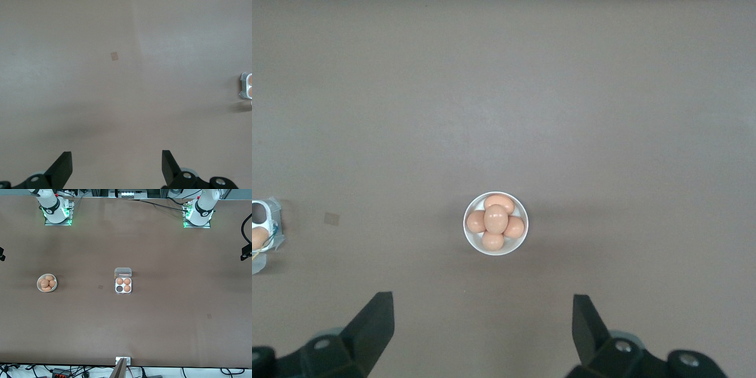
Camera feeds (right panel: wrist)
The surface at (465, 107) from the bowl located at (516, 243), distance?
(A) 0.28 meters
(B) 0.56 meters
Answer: A
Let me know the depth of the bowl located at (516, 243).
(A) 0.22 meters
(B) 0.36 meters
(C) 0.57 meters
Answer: C
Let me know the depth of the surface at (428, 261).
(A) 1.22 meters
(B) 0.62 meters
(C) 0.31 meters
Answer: B
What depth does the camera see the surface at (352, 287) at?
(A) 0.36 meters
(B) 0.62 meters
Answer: B
